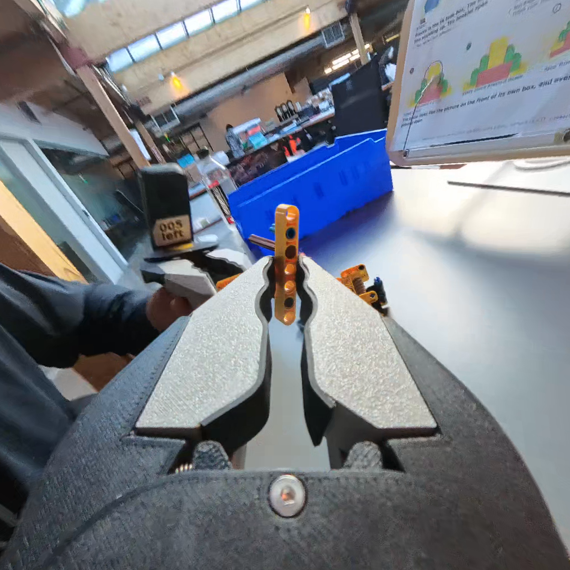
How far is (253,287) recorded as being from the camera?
110 millimetres

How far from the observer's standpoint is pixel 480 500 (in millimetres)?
52

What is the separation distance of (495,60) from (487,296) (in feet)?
0.866

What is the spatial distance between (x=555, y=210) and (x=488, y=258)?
9.4 cm

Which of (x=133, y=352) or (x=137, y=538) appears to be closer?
(x=137, y=538)

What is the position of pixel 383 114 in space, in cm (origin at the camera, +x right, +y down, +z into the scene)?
(49.8, -85.9, 152.8)

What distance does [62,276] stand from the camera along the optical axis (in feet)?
3.367

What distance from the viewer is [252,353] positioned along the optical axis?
8.2cm

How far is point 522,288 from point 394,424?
0.239m

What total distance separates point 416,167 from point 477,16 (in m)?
0.277

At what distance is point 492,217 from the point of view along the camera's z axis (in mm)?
341

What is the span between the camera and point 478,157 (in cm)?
33.6

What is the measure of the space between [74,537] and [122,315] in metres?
0.413

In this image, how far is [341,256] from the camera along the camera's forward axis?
0.418 meters

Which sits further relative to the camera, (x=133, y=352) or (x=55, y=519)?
(x=133, y=352)

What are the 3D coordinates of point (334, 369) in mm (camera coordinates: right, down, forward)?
(13, 22, 77)

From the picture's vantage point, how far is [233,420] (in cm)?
6.7

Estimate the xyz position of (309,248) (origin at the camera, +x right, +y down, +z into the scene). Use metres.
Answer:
(0.040, -0.058, 0.489)

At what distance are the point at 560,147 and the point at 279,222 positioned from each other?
29.2 cm

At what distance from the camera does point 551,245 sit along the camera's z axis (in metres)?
0.264
